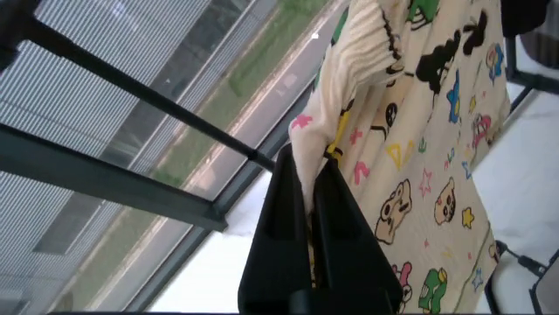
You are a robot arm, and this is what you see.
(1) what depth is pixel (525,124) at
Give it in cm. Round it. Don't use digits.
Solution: One hundred eight centimetres.
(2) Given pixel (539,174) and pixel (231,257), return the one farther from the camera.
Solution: Pixel (231,257).
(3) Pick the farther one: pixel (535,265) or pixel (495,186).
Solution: Pixel (495,186).
